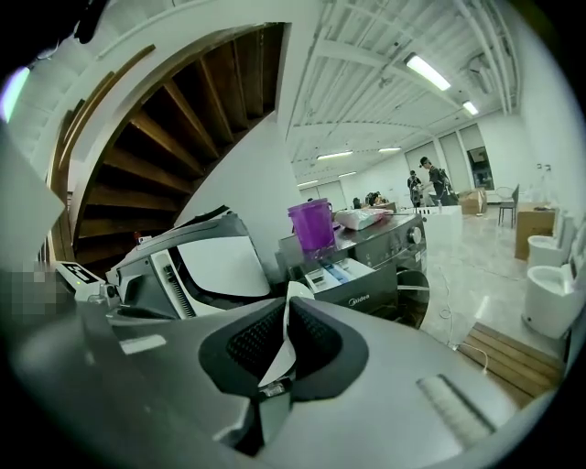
<question>What's the camera's distance to the spot at pixel <213, 276>? (in feet) Leave out the unit.</question>
<answer>1.5</answer>
<question>What's the camera's distance to the spot at pixel <401, 164>? (in feet) Leave out the unit.</question>
<answer>12.5</answer>
<question>What's the camera's distance to the spot at pixel <273, 151>? (in feet) Leave out the unit.</question>
<answer>5.7</answer>
<question>What's the camera's distance to the spot at pixel <225, 258>? (in feet) Leave out the unit.</question>
<answer>1.6</answer>
